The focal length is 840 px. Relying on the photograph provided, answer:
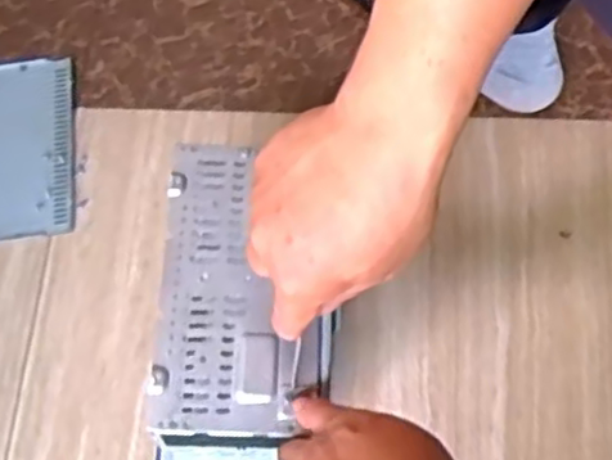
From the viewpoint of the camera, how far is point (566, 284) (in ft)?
2.255

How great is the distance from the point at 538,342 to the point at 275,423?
27.8 cm

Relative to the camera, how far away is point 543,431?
2.144 ft

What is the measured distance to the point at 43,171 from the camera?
0.774 metres

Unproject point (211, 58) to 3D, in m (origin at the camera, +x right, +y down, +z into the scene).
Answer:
(-0.090, -0.163, 0.802)

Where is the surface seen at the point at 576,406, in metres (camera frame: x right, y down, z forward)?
(0.212, 0.139, 0.655)

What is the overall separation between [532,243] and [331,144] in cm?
37.9

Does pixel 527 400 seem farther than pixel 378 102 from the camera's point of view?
Yes

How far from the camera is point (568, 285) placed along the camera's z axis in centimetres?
68.6

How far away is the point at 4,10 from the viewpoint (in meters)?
0.848

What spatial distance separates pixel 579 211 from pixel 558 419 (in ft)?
0.585

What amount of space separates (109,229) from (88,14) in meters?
0.233

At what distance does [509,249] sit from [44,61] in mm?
470

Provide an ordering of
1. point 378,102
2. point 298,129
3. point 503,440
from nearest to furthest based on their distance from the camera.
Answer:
point 378,102
point 298,129
point 503,440

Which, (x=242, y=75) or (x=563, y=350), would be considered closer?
(x=563, y=350)

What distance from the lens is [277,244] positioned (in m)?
0.383

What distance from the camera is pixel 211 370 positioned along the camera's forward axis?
492 millimetres

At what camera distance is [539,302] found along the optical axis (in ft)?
2.243

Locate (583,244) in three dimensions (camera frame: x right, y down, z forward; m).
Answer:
(0.234, 0.013, 0.700)

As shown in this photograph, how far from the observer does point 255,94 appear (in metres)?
0.783

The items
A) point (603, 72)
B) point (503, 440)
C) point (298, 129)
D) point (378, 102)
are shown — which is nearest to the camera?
point (378, 102)

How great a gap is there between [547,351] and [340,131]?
1.227 ft

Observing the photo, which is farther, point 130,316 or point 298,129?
point 130,316
